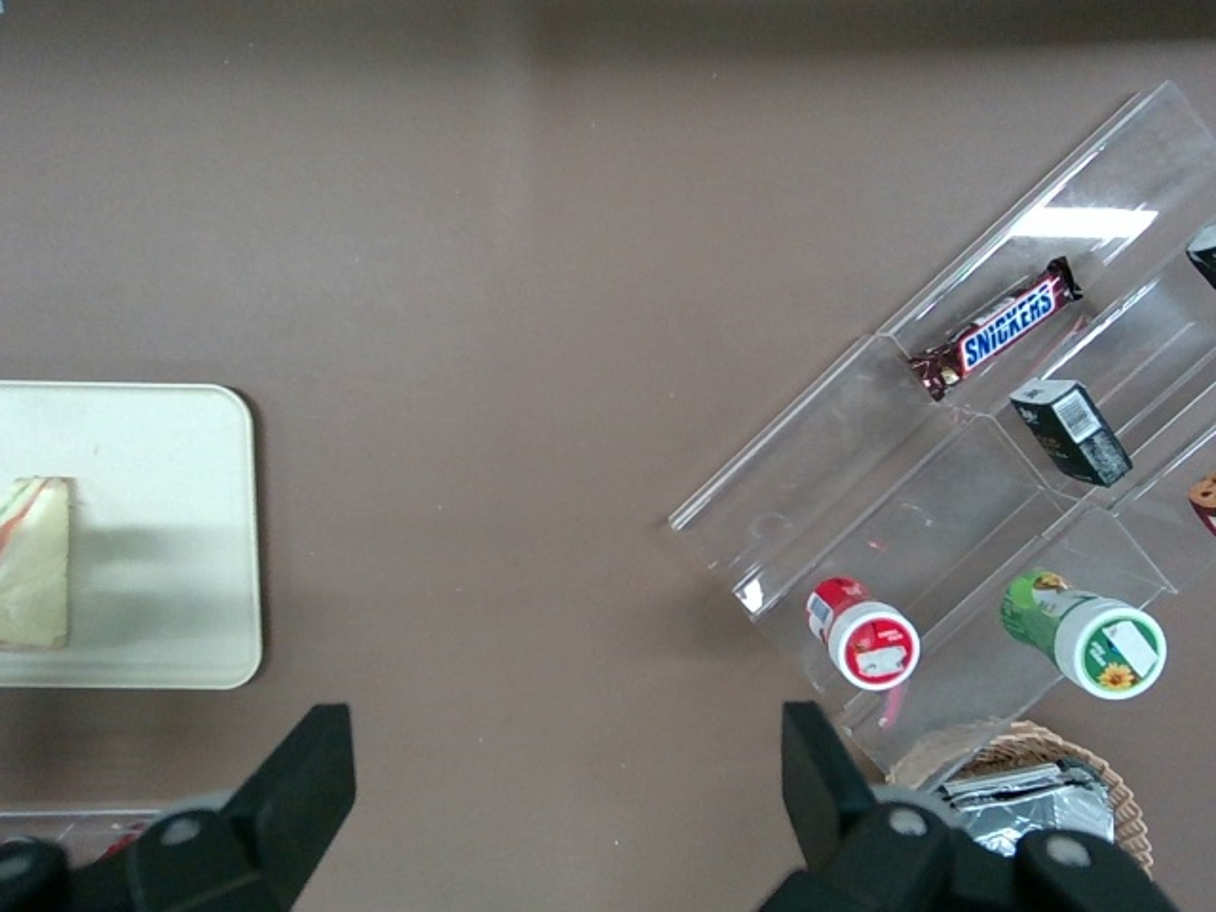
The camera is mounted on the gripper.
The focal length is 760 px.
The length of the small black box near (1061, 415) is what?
8.2 centimeters.
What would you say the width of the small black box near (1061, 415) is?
4.1 centimeters.
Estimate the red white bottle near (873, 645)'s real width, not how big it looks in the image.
4.8 centimeters.
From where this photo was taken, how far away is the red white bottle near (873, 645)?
45.3 centimeters.
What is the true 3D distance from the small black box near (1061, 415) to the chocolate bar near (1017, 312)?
10.9 centimeters.
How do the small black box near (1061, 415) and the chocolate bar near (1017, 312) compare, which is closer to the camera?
The small black box.
